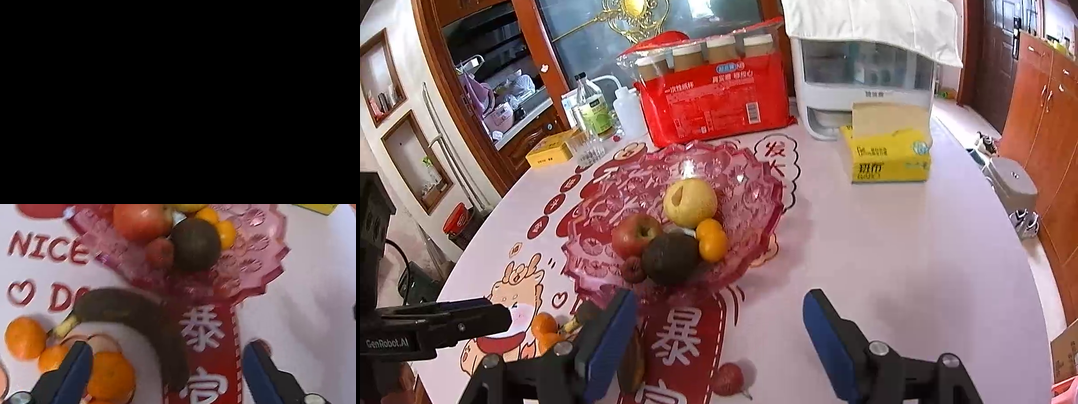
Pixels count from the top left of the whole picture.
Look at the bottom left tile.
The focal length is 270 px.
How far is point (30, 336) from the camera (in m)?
0.20
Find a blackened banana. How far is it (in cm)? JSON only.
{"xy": [140, 320], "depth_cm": 24.9}
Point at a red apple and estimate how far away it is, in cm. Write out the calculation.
Location: (139, 215)
Endpoints: (113, 226), (165, 206)
Size in pixels = √((165 - 113)² + (226 - 206)²) = 56 px
True size ≈ 5.8 cm
Depth = focal length · true size / size in pixels = 270 · 5.8 / 56 = 28.0 cm
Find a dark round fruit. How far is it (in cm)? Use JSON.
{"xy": [195, 246], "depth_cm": 26.5}
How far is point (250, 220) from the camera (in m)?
0.34
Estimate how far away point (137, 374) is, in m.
0.25
